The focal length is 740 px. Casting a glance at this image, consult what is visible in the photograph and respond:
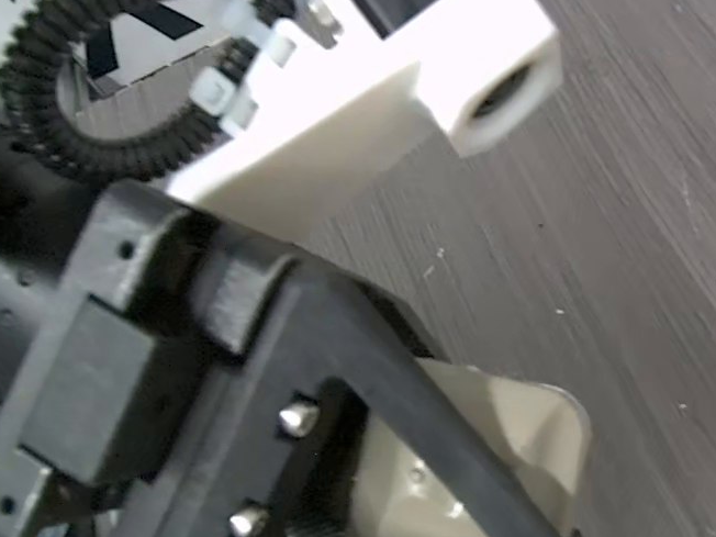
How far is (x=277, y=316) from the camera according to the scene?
14.2 centimetres

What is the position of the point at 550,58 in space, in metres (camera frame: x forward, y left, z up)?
(0.164, -0.044, 0.043)

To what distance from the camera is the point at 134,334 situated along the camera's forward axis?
132 millimetres

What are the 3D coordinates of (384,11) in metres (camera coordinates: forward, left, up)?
(0.161, -0.007, 0.050)

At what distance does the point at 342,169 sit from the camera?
0.176 m

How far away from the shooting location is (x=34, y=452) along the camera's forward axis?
136 millimetres

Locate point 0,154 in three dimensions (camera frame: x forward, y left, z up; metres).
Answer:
(0.186, 0.077, 0.023)

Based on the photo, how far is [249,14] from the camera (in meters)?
0.180

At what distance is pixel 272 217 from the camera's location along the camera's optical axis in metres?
0.176

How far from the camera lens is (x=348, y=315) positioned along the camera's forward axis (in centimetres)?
14.2

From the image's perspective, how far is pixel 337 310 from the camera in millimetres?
142

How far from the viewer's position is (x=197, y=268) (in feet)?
0.476
